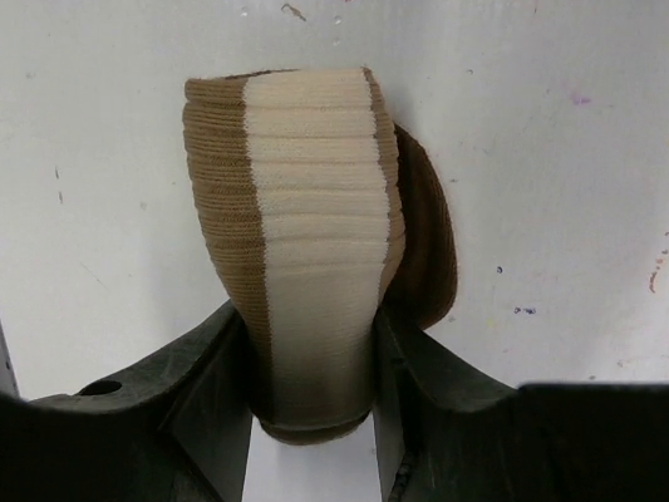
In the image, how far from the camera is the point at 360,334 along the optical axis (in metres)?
0.114

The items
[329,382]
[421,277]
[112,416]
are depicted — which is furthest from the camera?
[421,277]

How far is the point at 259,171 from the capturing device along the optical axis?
0.318 feet

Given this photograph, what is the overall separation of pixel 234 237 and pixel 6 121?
97 mm

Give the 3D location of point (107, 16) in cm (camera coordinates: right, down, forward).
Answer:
(-6.2, -6.4, 13.1)

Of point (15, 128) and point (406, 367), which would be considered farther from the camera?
point (15, 128)

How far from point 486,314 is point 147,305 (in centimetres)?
11.1

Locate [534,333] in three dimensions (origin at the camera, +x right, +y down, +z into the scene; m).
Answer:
(0.062, 0.025, 0.154)

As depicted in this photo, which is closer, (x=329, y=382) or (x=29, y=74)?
(x=329, y=382)

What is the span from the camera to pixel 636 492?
0.030m

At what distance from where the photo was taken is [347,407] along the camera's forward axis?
0.391 feet

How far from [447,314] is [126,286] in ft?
0.346

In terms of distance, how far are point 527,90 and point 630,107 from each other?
0.027 m

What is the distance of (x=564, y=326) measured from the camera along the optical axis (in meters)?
0.152

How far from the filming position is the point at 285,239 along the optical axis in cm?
10.1

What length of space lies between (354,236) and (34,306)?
0.131m

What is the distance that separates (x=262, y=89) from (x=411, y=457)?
0.069 metres

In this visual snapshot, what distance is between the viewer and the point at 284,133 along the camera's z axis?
0.316 ft

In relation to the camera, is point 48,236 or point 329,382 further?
point 48,236

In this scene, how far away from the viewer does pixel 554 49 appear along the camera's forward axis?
0.400 ft

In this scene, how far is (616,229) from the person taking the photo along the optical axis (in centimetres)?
13.8

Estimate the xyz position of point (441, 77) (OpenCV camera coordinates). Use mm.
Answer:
(28, -46, 128)

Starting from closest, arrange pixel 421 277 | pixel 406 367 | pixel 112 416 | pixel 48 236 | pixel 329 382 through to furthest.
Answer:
pixel 112 416, pixel 406 367, pixel 329 382, pixel 421 277, pixel 48 236
